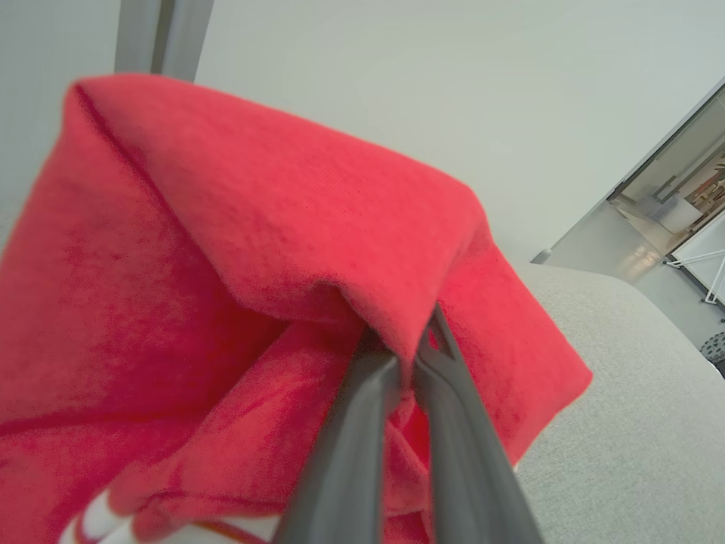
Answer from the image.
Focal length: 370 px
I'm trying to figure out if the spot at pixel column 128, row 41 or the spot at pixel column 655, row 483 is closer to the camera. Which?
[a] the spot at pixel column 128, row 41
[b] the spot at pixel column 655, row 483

b

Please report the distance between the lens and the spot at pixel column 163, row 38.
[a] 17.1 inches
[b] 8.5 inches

a

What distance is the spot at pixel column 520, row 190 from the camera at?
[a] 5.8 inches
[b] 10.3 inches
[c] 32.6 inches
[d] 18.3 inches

c

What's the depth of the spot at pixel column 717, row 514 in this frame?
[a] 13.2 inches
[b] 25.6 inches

a

